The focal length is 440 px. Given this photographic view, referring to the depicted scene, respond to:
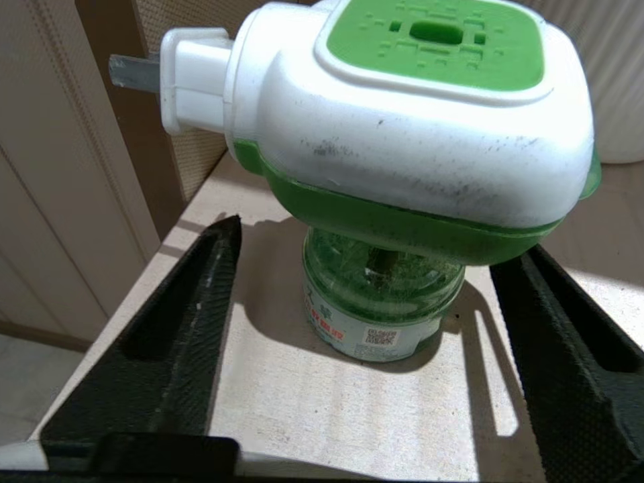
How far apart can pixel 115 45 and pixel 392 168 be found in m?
0.09

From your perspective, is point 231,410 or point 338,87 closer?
point 338,87

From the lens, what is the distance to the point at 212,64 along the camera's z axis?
8.3 centimetres

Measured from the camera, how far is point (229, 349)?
12.8 centimetres

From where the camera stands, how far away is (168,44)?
0.08m

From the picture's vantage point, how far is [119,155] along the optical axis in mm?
470

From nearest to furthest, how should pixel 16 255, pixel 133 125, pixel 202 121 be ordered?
pixel 202 121, pixel 133 125, pixel 16 255

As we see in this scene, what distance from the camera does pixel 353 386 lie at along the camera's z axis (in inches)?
4.82

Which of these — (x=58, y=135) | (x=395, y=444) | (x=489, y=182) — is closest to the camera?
(x=489, y=182)

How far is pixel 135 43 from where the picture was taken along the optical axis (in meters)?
0.12

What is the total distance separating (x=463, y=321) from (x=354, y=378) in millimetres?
41

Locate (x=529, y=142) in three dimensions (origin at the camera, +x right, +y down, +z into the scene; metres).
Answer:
(0.031, -0.015, 0.064)

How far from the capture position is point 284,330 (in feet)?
0.43

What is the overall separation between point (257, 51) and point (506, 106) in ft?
0.14

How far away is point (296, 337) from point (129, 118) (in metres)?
0.09

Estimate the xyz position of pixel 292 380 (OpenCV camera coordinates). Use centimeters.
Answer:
(-0.8, 3.9, 12.3)

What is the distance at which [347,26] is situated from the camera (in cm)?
7.7

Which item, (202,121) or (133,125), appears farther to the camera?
(133,125)

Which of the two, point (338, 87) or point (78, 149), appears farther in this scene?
point (78, 149)

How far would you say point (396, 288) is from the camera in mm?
107

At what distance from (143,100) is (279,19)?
0.07 meters

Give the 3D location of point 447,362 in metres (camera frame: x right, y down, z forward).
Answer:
(0.038, 0.036, 0.129)

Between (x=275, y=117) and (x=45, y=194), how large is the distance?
0.59m
